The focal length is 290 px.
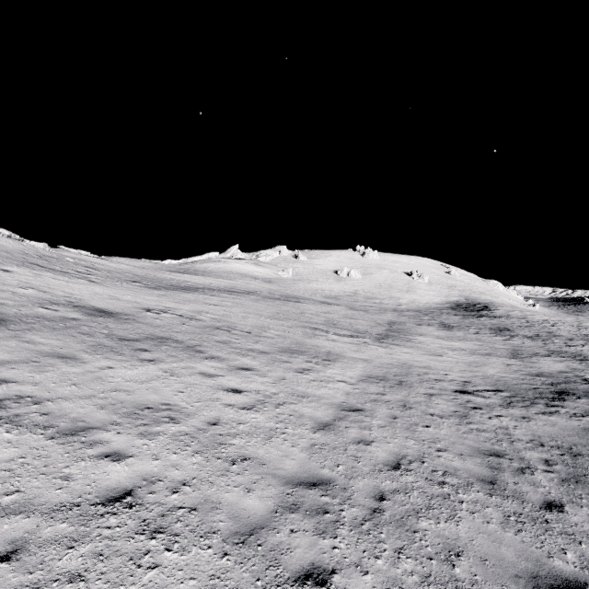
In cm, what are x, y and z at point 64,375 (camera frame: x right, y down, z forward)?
(-632, 224, 811)

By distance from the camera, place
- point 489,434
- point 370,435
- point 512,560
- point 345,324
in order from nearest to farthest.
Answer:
point 512,560 < point 370,435 < point 489,434 < point 345,324

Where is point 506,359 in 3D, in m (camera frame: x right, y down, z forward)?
(15.72, 4.81, 21.83)

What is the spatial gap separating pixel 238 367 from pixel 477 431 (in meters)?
8.50

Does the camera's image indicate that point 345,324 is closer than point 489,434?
No

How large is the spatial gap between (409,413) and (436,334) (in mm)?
22072

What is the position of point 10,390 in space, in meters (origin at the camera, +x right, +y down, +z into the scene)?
(-6.70, 2.27, 6.95)

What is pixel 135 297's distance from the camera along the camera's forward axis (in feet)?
63.1

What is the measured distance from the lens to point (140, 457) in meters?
5.79

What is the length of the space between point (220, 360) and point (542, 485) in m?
10.3

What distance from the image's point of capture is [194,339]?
534 inches

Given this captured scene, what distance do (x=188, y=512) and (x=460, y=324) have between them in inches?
1699

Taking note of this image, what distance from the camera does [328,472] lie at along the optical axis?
6.48m

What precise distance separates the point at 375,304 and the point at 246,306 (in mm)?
42157

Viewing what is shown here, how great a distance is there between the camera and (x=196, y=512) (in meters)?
4.85

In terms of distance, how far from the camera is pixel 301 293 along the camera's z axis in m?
57.4

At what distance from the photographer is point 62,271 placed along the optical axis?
75.4 ft

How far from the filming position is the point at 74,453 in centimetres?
554

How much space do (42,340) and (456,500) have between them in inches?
500

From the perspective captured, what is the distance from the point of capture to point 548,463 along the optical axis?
8.24 metres

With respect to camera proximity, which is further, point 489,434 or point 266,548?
point 489,434

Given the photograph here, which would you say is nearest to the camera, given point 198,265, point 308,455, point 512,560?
point 512,560

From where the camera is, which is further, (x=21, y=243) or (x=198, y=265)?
(x=198, y=265)
